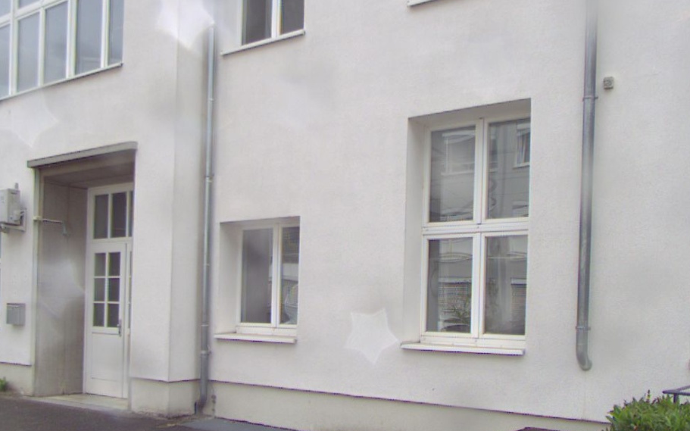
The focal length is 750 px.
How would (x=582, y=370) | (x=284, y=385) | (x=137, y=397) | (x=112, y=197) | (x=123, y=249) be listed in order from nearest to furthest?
(x=582, y=370) < (x=284, y=385) < (x=137, y=397) < (x=123, y=249) < (x=112, y=197)

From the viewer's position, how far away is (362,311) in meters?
8.39

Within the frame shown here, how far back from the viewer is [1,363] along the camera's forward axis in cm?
1154

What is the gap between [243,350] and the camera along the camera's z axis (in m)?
9.37

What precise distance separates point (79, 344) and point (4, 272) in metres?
1.64

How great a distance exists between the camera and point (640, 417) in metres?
3.97

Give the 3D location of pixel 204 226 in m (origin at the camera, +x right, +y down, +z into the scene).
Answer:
(-1.86, 0.14, 9.78)

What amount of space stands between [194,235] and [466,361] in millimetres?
4121

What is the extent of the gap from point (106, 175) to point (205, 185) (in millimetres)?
2468

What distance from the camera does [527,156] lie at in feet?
24.7

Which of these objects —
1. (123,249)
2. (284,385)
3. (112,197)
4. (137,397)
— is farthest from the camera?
(112,197)

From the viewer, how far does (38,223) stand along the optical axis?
37.0ft

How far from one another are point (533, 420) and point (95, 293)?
754cm

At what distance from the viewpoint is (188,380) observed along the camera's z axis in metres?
9.71

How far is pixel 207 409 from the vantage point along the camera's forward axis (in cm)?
961

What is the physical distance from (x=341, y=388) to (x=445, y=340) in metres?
1.32

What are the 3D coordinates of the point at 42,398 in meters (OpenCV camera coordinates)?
(-4.25, 2.45, 9.96)

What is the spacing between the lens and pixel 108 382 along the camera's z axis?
1115 cm

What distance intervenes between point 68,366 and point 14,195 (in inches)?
107

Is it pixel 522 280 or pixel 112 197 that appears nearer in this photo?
pixel 522 280

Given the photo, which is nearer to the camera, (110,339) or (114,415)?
(114,415)

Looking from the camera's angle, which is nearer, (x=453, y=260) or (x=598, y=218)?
(x=598, y=218)

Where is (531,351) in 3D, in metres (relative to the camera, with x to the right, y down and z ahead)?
(1.80, 1.27, 7.32)
